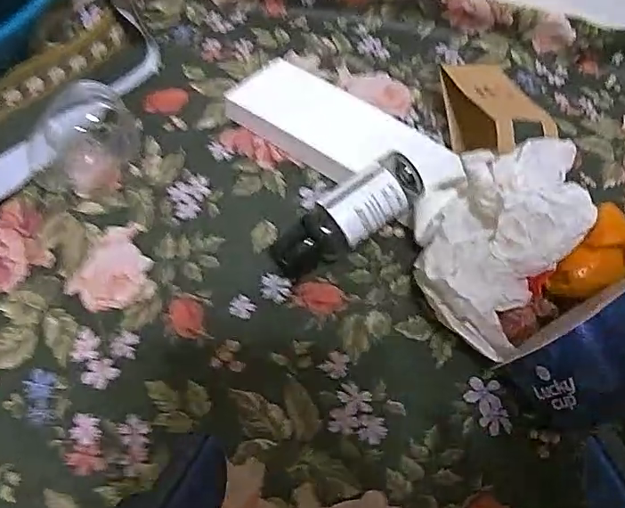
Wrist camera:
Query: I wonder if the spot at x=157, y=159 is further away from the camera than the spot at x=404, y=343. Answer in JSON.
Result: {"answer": true}
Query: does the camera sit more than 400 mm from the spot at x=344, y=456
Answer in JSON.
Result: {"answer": false}
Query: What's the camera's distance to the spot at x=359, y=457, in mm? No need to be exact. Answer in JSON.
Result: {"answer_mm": 205}
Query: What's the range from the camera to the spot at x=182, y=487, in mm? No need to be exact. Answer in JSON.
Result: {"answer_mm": 92}
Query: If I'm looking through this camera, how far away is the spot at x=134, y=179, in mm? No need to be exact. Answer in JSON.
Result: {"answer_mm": 281}
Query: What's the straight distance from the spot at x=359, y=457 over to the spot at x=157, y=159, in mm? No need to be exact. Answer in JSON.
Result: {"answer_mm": 188}
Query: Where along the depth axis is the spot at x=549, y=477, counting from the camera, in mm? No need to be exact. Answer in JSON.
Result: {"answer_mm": 202}
